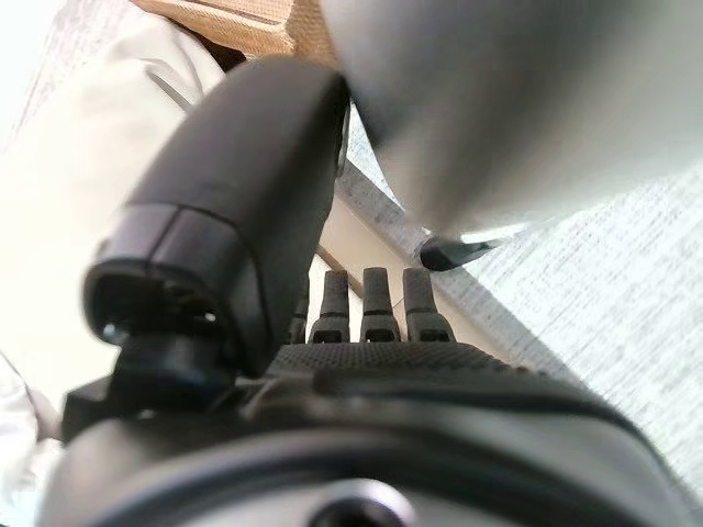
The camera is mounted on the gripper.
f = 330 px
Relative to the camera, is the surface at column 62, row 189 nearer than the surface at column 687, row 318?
yes

